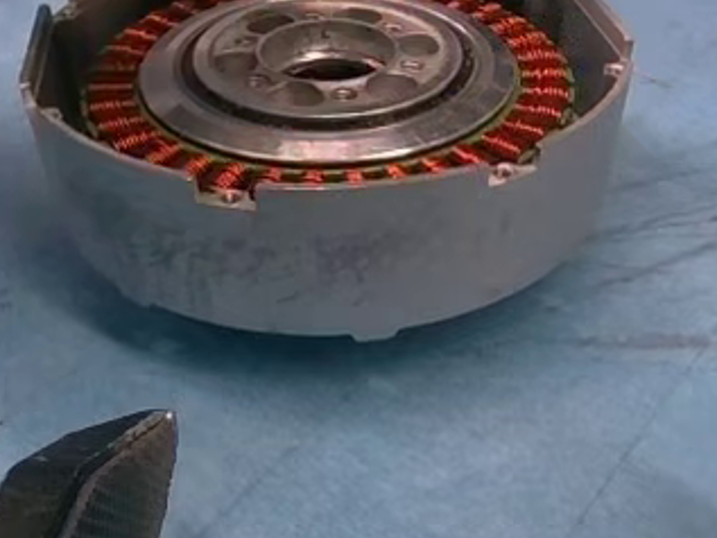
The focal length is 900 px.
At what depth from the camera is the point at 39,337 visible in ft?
0.466

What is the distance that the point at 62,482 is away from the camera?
0.077m

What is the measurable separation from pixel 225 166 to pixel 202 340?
30 millimetres

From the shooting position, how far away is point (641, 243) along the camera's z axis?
16.0 cm

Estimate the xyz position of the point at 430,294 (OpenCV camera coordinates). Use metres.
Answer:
(0.010, 0.004, 0.122)

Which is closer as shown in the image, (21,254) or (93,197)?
(93,197)

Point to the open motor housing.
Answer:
[320,172]

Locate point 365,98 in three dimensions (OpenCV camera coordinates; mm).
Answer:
(1, -26, 139)

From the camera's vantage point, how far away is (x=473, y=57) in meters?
0.151

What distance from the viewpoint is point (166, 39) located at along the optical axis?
0.509 feet

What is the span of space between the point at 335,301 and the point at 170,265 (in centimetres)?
2.3

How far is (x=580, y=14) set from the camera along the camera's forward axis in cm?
15.5

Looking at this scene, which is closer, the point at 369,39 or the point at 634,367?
the point at 634,367

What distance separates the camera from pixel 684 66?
0.211m

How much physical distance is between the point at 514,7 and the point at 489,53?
24mm

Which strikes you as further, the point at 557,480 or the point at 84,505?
the point at 557,480

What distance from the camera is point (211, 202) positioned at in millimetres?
113

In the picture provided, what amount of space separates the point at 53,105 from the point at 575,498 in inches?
3.85
